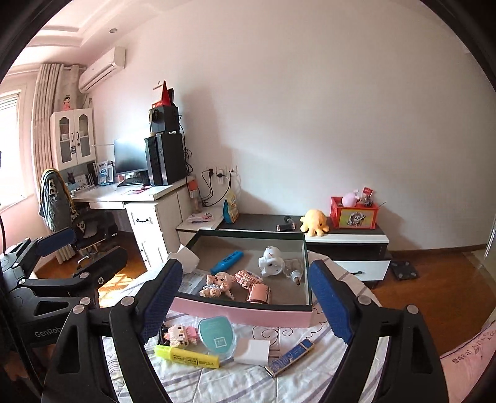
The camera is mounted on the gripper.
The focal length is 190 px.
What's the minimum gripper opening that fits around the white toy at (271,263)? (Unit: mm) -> Approximately 48 millimeters.
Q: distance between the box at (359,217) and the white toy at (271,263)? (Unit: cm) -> Just about 102.6 centimeters.
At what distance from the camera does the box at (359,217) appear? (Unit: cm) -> The box at (359,217) sits about 110.7 centimeters away.
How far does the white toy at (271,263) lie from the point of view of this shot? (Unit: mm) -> Looks like 368 millimeters.
